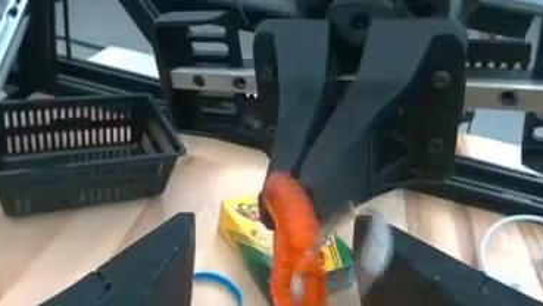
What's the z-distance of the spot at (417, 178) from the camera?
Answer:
0.175m
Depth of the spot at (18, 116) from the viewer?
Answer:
0.413m
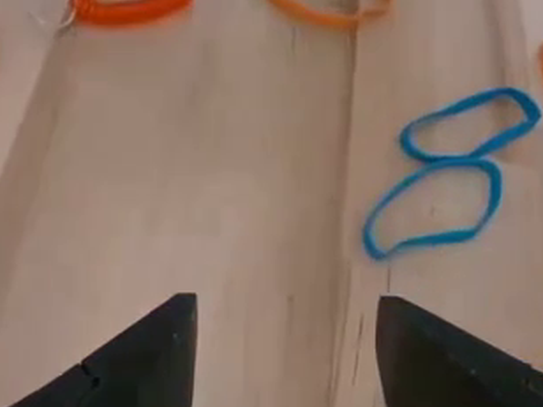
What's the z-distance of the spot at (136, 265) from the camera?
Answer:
0.215m
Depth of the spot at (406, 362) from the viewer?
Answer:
0.091m
